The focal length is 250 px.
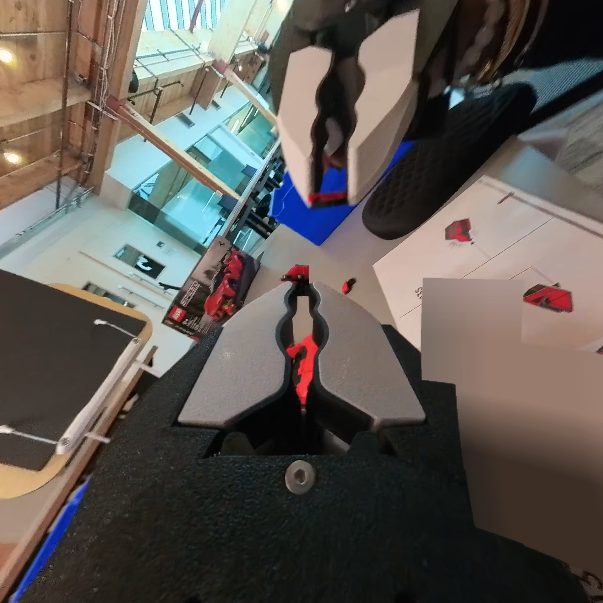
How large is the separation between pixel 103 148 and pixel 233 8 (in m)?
3.596

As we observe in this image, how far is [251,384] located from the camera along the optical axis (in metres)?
0.073

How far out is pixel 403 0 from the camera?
0.121 m

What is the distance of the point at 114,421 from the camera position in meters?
1.449

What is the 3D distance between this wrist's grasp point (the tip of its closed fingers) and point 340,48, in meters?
0.138

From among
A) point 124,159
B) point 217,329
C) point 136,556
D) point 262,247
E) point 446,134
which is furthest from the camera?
point 124,159

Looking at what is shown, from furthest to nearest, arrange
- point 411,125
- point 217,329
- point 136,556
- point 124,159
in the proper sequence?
1. point 124,159
2. point 411,125
3. point 217,329
4. point 136,556

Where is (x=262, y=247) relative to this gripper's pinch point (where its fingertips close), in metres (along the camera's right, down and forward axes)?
(-0.136, -0.183, 0.747)

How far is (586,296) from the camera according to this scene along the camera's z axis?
4.92 inches

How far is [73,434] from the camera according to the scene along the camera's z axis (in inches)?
15.95

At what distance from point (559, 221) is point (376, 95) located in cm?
13.8

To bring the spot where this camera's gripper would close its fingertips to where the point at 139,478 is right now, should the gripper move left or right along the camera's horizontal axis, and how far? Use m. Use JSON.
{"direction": "left", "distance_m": 0.034}

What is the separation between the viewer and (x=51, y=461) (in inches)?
15.44

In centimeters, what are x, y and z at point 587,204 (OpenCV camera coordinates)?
(16.8, -5.7, 14.8)

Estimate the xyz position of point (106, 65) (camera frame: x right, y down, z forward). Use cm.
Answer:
(-258.5, -312.6, 335.0)

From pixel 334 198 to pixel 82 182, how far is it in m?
6.574

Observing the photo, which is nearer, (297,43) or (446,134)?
(297,43)

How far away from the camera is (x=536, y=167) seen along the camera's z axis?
0.189 meters

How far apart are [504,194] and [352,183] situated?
163mm

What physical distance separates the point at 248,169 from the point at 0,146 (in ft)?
10.791

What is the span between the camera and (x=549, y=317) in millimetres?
132

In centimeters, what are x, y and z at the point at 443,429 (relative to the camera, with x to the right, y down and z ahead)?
(3.5, 3.1, 6.2)

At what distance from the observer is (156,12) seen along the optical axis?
166.25 inches

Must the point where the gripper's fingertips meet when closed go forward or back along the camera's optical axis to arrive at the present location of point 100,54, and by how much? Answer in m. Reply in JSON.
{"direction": "forward", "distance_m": 3.201}

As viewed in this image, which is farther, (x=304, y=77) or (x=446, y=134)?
(x=446, y=134)

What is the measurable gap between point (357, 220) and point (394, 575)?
393 millimetres

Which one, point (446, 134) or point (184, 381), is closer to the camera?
point (184, 381)
